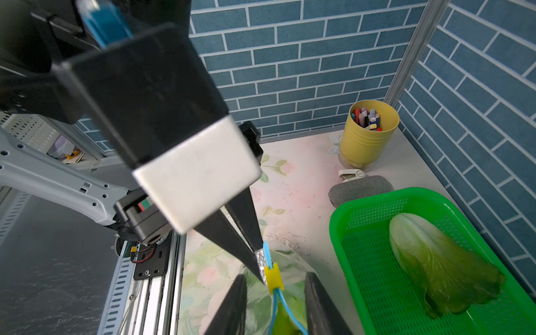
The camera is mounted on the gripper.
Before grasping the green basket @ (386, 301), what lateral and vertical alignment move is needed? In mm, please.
235 mm right, then 302 mm down.

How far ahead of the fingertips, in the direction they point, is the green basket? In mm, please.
175 mm.

